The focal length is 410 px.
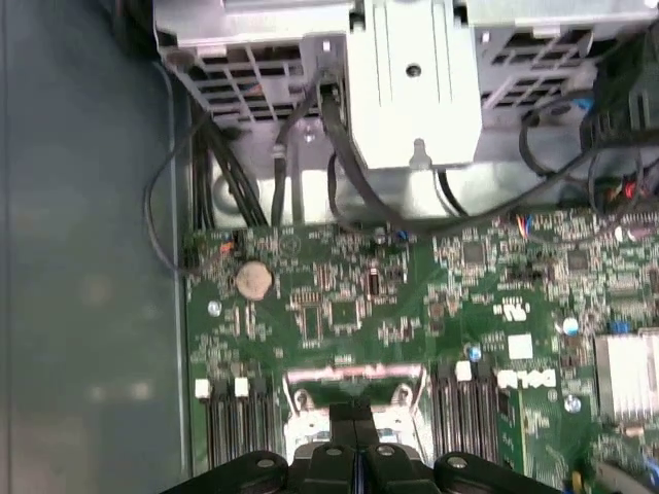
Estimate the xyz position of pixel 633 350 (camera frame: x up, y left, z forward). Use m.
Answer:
(-0.053, -0.163, 0.215)

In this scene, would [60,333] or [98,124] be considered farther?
[98,124]

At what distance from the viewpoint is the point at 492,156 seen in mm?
244

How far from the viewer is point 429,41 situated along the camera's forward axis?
152mm

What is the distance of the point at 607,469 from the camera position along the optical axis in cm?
19.3

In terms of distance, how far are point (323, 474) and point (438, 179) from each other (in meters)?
0.190

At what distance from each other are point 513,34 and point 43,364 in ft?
0.666

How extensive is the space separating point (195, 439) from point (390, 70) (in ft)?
0.687

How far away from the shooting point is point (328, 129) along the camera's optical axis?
162 millimetres

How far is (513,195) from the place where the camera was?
0.242 meters

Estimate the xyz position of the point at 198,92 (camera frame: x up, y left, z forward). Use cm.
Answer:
(7.7, 6.3, 19.7)

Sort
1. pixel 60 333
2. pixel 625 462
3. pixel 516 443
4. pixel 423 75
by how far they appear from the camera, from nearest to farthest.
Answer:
pixel 60 333 → pixel 423 75 → pixel 516 443 → pixel 625 462

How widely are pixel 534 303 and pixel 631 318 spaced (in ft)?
0.178

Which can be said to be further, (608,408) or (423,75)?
(608,408)

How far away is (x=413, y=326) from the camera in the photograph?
0.227 metres

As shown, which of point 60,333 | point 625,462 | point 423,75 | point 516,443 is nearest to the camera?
point 60,333

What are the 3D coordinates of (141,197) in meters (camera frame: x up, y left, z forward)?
(0.025, 0.086, 0.189)

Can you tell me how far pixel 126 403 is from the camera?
6.49 inches

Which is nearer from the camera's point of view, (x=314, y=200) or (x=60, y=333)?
(x=60, y=333)

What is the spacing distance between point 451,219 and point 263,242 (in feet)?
0.348

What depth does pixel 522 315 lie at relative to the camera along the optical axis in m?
0.226

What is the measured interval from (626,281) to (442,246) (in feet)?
0.343

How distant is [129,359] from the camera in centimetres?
17.0
